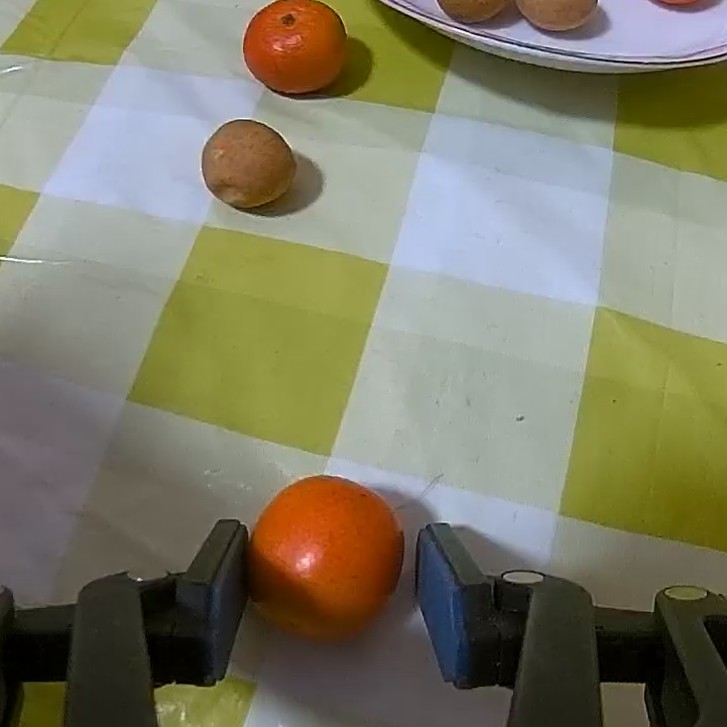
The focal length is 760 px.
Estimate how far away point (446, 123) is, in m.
0.224
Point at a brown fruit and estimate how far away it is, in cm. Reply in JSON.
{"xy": [248, 164], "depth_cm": 19.8}
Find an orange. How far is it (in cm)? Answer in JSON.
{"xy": [326, 547], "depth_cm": 13.3}
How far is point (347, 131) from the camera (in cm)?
22.6
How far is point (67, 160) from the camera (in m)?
0.229
